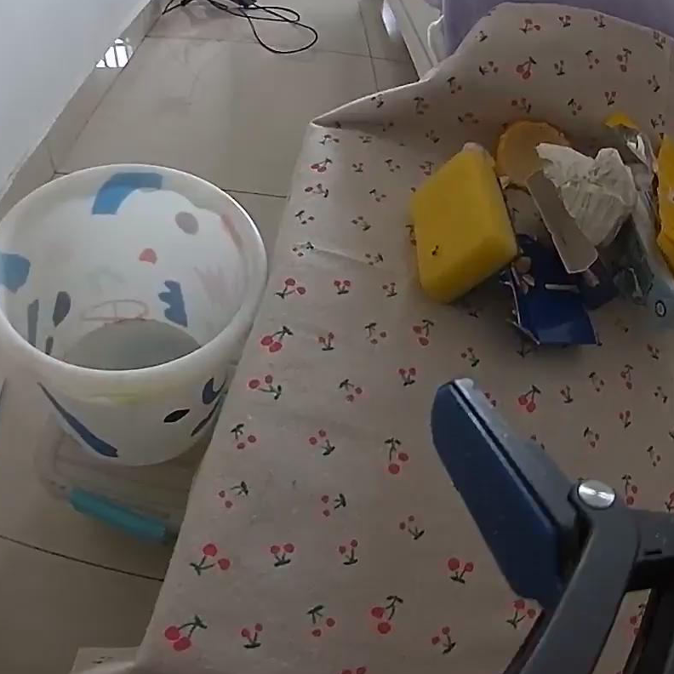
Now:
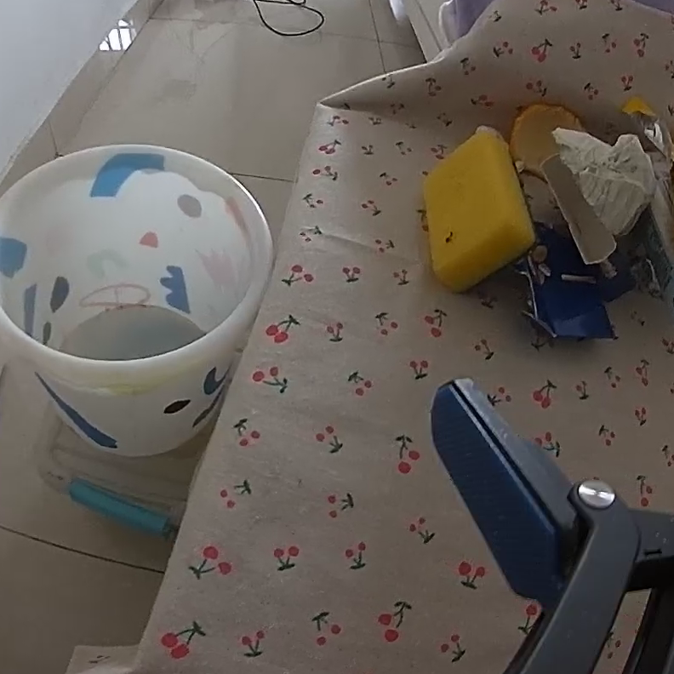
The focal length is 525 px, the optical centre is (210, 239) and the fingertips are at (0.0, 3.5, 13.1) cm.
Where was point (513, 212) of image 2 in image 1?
[496, 226]
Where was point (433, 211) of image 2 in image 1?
[420, 226]
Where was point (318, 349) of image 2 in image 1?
[310, 358]
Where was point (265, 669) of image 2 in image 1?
[264, 660]
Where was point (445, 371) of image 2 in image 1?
[435, 377]
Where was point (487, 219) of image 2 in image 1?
[471, 233]
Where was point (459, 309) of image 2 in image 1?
[445, 319]
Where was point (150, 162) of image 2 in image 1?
[148, 181]
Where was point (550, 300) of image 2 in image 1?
[534, 309]
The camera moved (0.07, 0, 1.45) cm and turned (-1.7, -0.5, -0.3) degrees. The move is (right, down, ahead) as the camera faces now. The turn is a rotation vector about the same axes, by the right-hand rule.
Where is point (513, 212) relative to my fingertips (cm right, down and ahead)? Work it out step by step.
In image 1: (496, 226)
Lens distortion: too large to triangulate
Depth by eye: about 23.6 cm
Right of the camera: about 15.5 cm
Down from the camera: about -1.4 cm
From the fingertips = (right, down, depth) - fingertips = (15.5, -1.4, 23.6) - (0.0, 3.5, 13.1) = (15.5, -4.9, 10.5) cm
Would the fingertips close on that exact spot? no
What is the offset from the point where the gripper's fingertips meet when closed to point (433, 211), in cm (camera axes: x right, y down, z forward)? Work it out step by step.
In image 1: (420, 226)
Lens distortion: too large to triangulate
Depth by eye: about 29.4 cm
Right of the camera: about 13.4 cm
Down from the camera: about -1.7 cm
From the fingertips = (right, down, depth) - fingertips = (13.4, -1.7, 29.4) - (0.0, 3.5, 13.1) = (13.4, -5.2, 16.3) cm
Would the fingertips close on that exact spot? no
